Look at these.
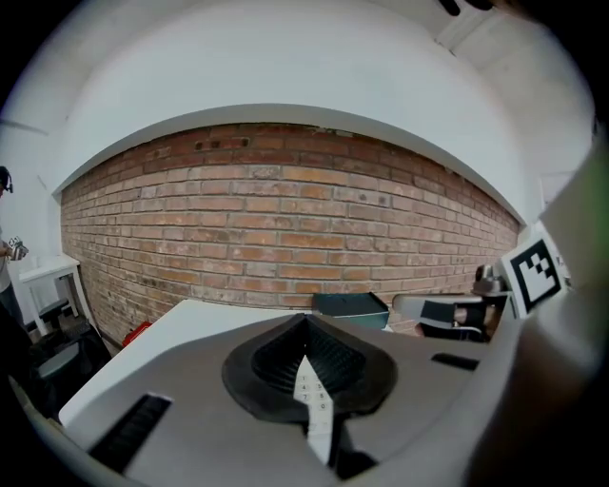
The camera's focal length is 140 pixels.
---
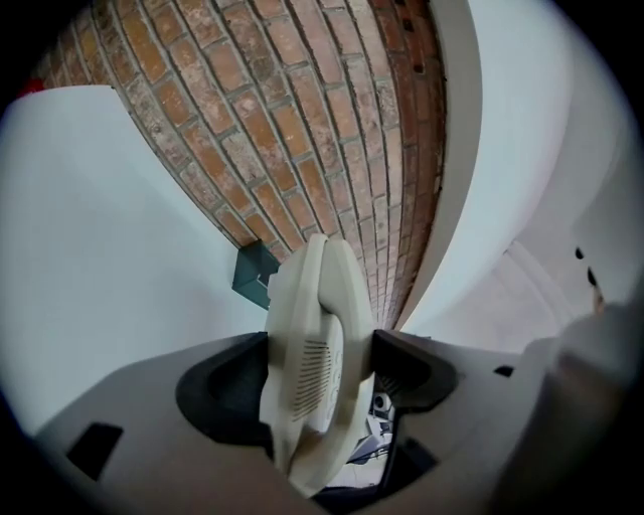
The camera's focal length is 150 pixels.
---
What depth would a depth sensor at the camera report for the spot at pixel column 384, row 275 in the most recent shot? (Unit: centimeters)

79.3 cm

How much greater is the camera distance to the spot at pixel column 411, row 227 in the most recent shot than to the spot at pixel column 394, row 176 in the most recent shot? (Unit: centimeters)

17.9 cm

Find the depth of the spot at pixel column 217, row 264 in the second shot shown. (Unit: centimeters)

31.7 cm

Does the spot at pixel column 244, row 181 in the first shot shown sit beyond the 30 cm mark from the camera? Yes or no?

yes

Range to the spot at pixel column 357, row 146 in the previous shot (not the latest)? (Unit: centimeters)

47.9 cm

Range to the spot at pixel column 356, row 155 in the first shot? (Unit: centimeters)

48.4 cm

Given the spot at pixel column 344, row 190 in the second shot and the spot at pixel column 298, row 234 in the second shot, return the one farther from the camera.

the spot at pixel column 298, row 234 in the second shot

